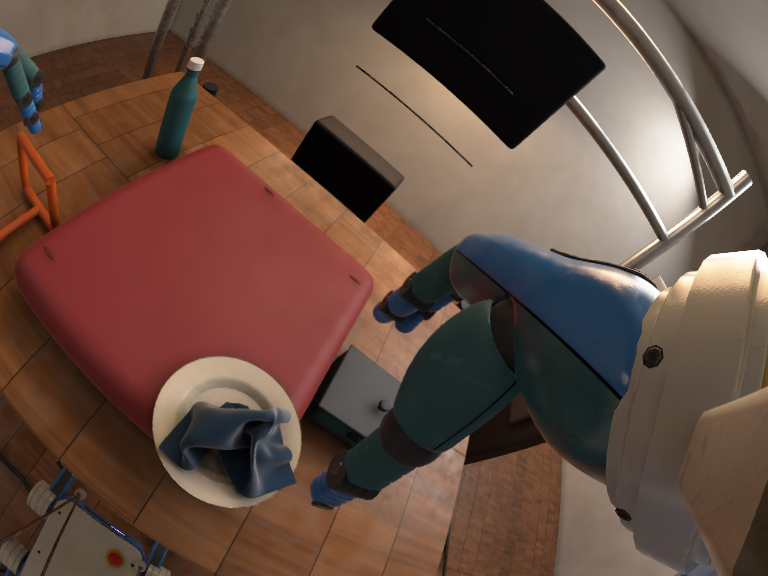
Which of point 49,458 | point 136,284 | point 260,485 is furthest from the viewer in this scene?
point 49,458

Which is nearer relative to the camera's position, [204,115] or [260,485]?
[260,485]

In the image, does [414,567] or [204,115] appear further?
[204,115]

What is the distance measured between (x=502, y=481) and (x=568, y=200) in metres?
1.92

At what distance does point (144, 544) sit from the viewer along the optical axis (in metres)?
0.65

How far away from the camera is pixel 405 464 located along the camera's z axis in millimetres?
95

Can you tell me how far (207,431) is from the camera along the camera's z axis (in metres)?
0.28

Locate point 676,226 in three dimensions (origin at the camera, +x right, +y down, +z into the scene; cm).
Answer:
(136.7, -28.7, 114.5)

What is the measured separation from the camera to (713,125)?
1.32 metres

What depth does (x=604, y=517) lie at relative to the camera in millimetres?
1591

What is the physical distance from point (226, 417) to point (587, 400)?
1.059 ft

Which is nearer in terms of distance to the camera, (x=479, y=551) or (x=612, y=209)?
(x=479, y=551)

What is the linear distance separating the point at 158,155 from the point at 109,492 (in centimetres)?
60.3

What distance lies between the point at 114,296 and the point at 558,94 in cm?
128.8

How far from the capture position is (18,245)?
29.3cm

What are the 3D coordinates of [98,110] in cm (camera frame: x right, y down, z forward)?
(-63.5, -39.5, 48.6)

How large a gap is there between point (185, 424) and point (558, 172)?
94.38 inches

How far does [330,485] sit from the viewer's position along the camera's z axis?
0.362ft

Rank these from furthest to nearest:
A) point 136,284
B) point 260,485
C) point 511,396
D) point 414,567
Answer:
1. point 414,567
2. point 136,284
3. point 260,485
4. point 511,396

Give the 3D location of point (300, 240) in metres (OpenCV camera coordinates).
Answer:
(-0.147, -0.084, 0.579)

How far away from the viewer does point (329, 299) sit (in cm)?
55.1

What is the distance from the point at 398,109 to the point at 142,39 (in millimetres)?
2330

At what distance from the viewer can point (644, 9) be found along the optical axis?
1120 mm
